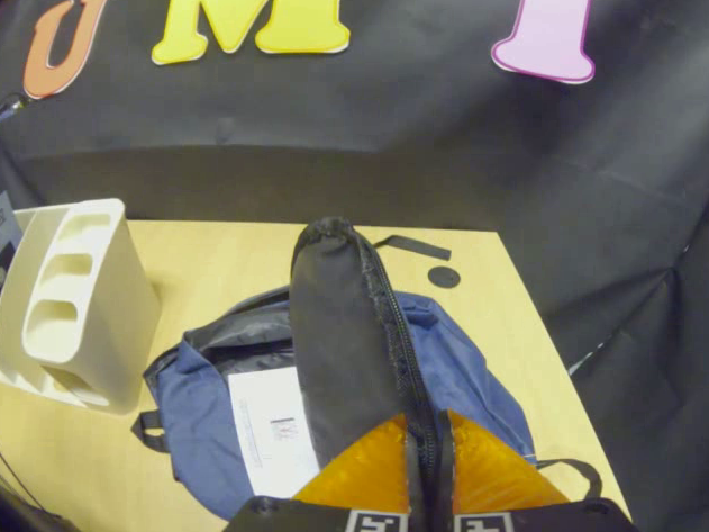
[INFO] nearer item, the surface at 384,14 vs the surface at 121,188: surface at 384,14
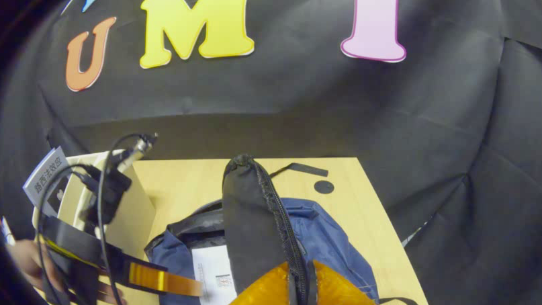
[INFO] nearer item, the surface at 381,244 vs the surface at 400,211: surface at 381,244
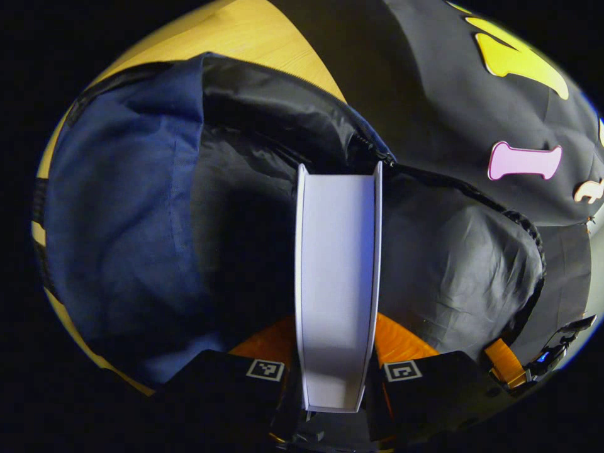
[INFO] nearer item, the surface at 441,141 vs the surface at 359,221: surface at 359,221
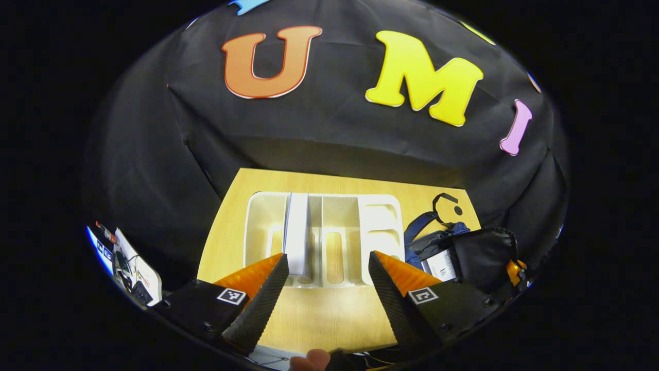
[INFO] nearer item, the surface at 347,193 vs the surface at 446,113: surface at 446,113
